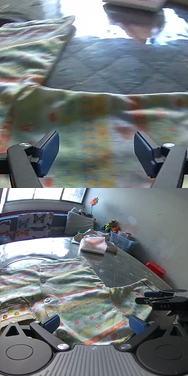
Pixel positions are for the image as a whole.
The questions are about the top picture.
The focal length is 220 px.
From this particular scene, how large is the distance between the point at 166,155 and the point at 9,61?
255 millimetres

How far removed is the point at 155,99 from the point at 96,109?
59 mm

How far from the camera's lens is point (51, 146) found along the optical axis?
115 mm

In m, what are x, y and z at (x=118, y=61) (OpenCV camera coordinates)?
(0.031, -0.041, 0.268)

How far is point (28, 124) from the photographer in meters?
0.198

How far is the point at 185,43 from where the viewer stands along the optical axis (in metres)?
0.288

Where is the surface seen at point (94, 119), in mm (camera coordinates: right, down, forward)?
(0, 24, 197)

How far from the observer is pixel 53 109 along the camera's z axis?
20.3 centimetres

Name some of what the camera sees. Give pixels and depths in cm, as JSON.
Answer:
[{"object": "sleeve", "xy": [143, 114], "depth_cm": 19.6}]

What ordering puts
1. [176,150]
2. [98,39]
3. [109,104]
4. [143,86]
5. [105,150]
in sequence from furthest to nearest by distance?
[98,39], [143,86], [109,104], [105,150], [176,150]

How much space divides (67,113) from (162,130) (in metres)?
0.089

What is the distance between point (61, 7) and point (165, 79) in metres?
0.294

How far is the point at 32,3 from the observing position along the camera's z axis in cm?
46.6

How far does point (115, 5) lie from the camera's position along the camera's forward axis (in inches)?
16.02

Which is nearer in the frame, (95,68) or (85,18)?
(95,68)

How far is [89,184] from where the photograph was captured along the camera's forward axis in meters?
0.154

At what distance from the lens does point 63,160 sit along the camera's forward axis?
169 mm

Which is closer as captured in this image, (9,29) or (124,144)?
(124,144)
